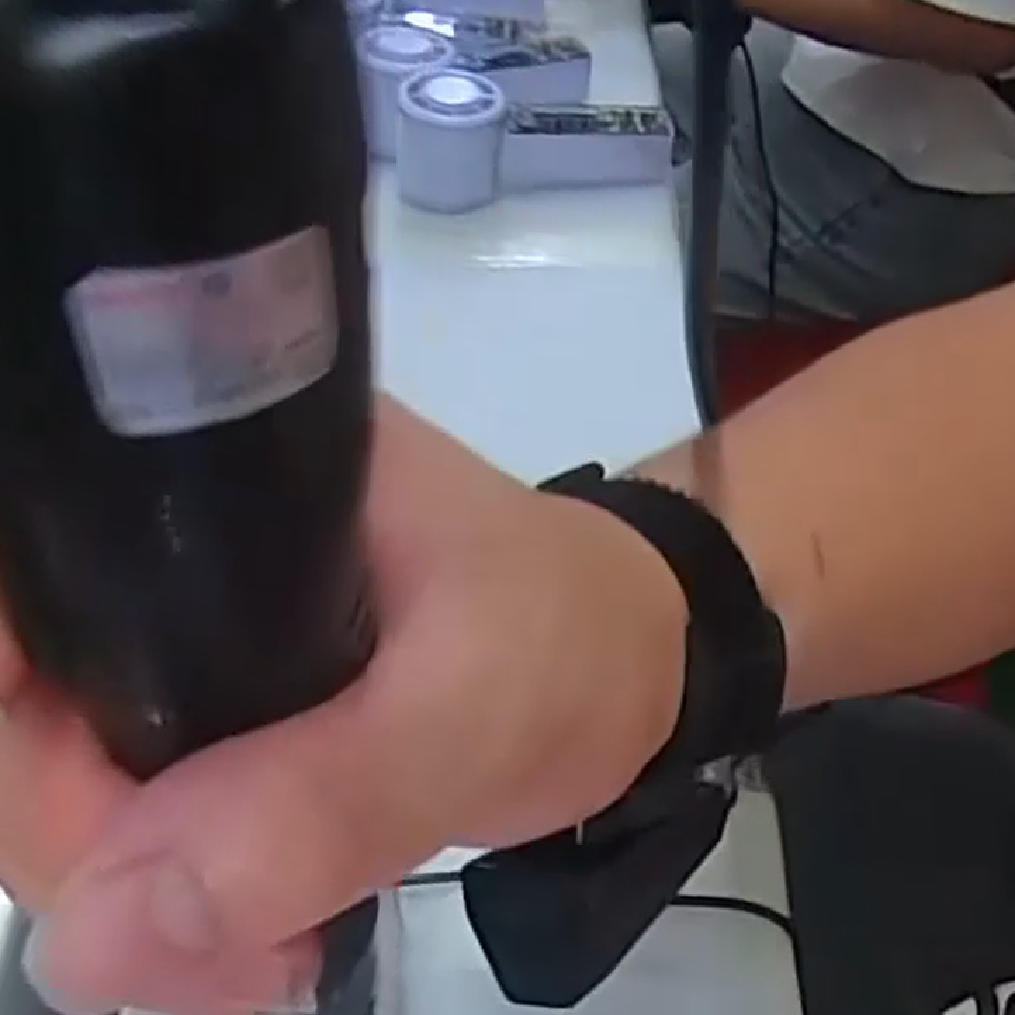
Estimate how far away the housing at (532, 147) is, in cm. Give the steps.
Endpoints: (395, 142), (671, 142)
Physical size ≈ 15.6 cm
Size in pixels = 671 − 395 = 276 px
Focal length ≈ 1120 px
Depth = focal length × physical size / size in pixels = 1120 × 15.6 / 276 = 63.3 cm
